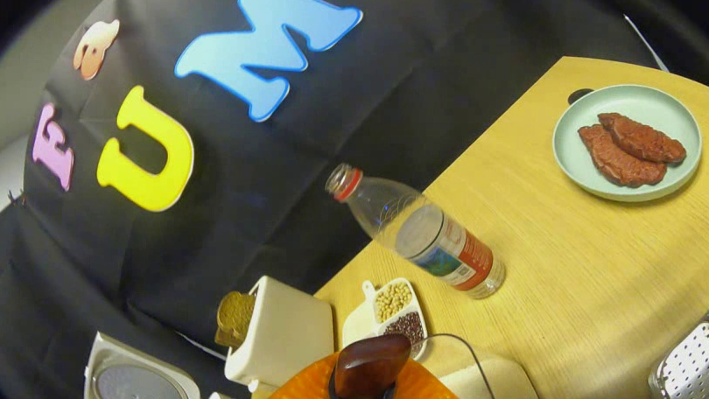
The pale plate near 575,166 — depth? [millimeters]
About 250 millimeters from the camera.

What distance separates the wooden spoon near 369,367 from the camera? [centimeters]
That's 8.5 centimeters.

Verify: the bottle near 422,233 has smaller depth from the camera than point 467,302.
yes

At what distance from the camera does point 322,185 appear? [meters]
The camera is 0.615 meters from point 322,185.

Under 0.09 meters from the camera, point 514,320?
no

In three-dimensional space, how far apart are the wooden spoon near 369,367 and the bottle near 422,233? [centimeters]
I'd say 15.5 centimeters.

